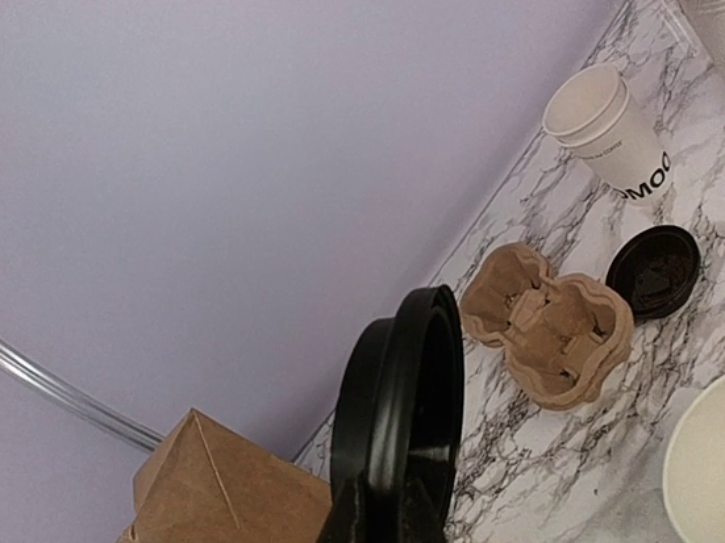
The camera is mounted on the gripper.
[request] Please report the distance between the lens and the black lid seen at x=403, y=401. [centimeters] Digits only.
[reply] 9
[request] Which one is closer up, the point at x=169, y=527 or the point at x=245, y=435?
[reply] point at x=169, y=527
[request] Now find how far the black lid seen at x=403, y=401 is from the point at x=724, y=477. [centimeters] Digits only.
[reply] 22
